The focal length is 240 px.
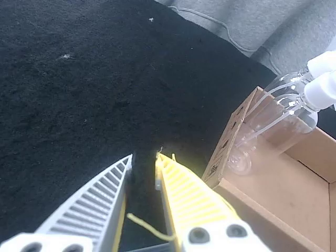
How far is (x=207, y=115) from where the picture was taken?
0.308 metres

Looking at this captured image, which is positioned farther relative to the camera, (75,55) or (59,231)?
(75,55)

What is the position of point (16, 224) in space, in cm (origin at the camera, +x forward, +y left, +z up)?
(16.9, 10.4, -7.1)

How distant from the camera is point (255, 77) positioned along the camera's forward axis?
40.9 cm

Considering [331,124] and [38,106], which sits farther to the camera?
[331,124]

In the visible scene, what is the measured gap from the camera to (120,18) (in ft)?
1.229

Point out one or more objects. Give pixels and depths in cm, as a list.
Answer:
- box (283,191): 26.9 cm

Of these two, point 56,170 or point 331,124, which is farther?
point 331,124

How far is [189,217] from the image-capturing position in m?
0.089

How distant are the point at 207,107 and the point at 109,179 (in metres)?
0.225

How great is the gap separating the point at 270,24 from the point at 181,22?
25.4 cm

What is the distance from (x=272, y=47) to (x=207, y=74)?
374 millimetres

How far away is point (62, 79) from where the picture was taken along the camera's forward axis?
0.262 m

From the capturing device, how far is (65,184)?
0.646 ft

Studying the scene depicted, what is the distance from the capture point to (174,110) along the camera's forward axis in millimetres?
292

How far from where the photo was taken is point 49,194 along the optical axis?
0.616ft

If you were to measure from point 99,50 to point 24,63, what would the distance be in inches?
3.60

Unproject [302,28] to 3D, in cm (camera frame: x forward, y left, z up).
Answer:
(57.5, -33.8, 22.8)
